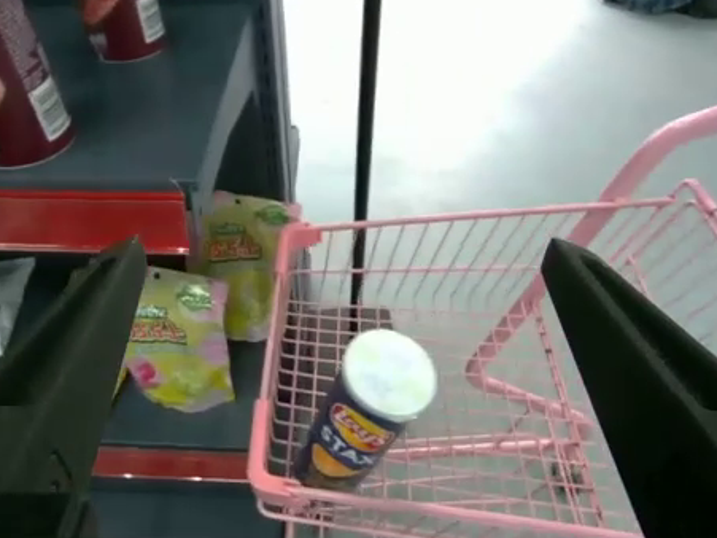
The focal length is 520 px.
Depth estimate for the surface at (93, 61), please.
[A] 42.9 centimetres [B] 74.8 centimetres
A
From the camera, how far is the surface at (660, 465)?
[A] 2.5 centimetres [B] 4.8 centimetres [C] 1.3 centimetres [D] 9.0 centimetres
D
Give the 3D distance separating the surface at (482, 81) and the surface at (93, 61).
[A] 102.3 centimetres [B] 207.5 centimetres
B
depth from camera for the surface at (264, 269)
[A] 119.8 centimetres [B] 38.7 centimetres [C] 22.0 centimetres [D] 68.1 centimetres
D
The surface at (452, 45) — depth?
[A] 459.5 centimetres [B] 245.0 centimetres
B
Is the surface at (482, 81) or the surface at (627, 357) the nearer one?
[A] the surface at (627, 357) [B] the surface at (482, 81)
A
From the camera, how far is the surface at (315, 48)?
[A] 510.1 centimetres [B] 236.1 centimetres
B
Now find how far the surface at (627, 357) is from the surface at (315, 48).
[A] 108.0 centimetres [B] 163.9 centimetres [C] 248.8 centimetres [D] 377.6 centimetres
C
